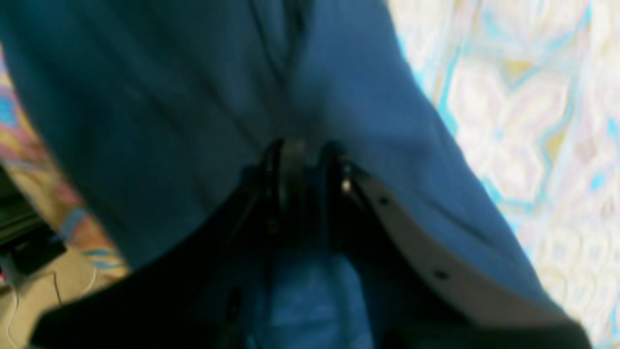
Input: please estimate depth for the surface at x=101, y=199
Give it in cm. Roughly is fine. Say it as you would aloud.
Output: Twelve centimetres.
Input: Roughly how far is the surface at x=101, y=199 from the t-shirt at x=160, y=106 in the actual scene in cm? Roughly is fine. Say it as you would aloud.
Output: Five centimetres.
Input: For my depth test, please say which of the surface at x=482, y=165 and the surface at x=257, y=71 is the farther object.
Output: The surface at x=482, y=165.
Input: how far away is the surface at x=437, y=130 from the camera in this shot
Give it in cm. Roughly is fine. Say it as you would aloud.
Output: Thirteen centimetres.
